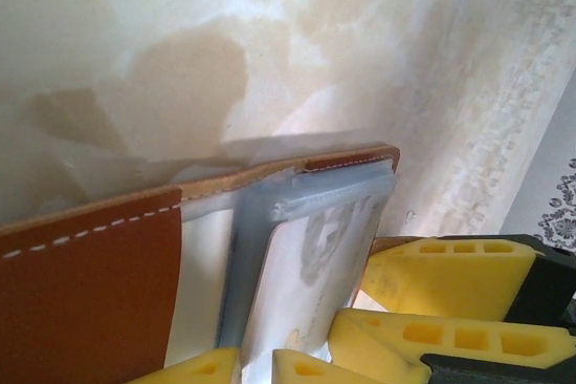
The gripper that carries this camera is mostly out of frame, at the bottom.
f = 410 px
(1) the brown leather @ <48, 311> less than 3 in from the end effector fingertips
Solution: yes
